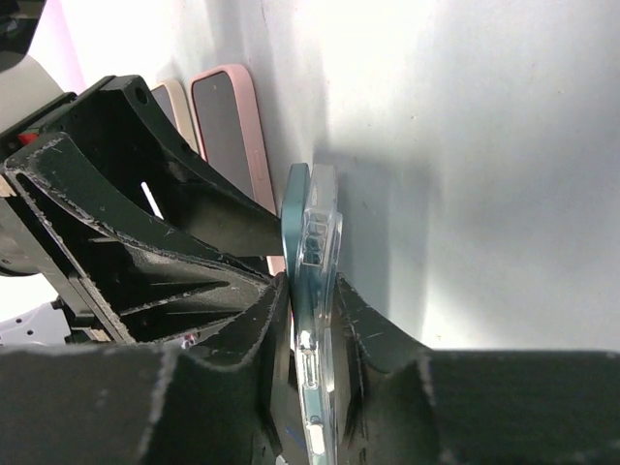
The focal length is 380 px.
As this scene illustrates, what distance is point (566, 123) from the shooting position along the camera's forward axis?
95 millimetres

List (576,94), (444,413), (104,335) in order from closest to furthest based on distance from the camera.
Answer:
(444,413) < (576,94) < (104,335)

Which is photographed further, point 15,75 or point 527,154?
point 15,75

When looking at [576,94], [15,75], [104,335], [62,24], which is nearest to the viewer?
[576,94]

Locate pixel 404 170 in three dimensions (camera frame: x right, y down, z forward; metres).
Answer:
(0.034, -0.024, 0.143)

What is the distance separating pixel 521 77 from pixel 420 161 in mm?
42

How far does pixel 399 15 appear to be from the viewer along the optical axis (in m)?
0.124

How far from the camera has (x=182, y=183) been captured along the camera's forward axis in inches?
7.43

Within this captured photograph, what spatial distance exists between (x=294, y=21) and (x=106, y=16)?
14.12 inches

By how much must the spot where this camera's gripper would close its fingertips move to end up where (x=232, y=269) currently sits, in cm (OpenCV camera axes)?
(-3.4, -0.2, 1.5)

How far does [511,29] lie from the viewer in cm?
9.9

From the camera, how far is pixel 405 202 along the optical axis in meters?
0.148

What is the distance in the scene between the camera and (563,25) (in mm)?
89

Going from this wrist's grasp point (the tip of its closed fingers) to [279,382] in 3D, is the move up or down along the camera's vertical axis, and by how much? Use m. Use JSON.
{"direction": "down", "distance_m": 0.017}

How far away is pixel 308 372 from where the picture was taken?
0.452 feet

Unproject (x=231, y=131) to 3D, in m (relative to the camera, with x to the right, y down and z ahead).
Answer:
(-0.050, -0.062, 0.226)

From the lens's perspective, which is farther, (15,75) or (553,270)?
(15,75)

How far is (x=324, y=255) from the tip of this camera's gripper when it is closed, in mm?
24

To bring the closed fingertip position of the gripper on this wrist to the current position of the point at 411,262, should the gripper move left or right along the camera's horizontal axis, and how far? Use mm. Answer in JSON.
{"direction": "right", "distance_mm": 41}

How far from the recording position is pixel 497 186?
11.5 centimetres

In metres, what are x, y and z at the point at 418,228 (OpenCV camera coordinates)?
(0.040, -0.003, 0.147)

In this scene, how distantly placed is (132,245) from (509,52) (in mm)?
140

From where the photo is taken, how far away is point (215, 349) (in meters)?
0.074

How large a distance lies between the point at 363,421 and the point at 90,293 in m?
0.139

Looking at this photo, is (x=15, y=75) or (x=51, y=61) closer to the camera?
(x=15, y=75)

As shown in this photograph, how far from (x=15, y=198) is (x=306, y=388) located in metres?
0.126

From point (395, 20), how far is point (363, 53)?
1.8 cm
